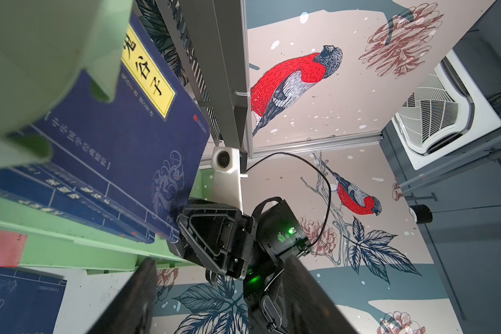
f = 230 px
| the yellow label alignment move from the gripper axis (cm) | 6 left / 5 up |
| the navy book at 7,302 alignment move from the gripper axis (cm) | 32 left / 28 down |
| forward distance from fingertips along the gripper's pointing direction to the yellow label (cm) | 12 |
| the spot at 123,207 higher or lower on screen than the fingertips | higher |
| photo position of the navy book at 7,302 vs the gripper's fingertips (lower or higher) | lower |
